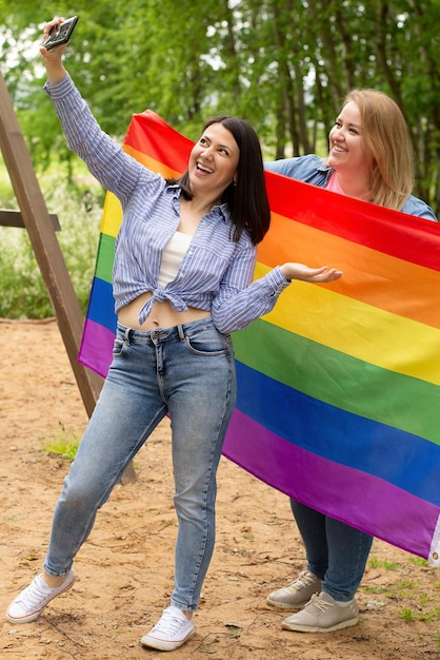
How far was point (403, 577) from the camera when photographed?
8506 millimetres

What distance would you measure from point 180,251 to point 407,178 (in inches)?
38.1

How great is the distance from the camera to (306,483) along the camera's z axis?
22.5 ft

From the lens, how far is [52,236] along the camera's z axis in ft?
31.6

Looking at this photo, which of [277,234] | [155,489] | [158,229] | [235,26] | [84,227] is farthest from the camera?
[235,26]

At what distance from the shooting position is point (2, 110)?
953cm

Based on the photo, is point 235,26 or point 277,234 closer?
point 277,234

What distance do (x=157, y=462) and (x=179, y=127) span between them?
17.6 m

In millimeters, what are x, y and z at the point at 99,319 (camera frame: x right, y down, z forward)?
(-562, -47, 8499)

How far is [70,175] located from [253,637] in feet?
98.6

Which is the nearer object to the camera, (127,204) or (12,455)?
(127,204)

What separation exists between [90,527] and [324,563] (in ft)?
4.87

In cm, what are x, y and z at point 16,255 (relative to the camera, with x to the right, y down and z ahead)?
(-217, -79, 1938)

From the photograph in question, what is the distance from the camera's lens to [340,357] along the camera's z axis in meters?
6.68

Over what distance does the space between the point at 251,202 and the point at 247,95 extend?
1619cm

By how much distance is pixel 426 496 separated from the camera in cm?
618

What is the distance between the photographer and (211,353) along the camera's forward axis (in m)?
6.03

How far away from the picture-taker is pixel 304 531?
727cm

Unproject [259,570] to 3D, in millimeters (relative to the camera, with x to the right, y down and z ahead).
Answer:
(181, 1104, 8365)

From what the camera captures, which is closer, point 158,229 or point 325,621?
point 158,229

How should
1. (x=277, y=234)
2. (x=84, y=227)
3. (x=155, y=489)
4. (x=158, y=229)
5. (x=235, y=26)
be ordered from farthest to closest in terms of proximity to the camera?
1. (x=235, y=26)
2. (x=84, y=227)
3. (x=155, y=489)
4. (x=277, y=234)
5. (x=158, y=229)

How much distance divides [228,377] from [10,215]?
404cm

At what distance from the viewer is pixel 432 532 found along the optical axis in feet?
20.2
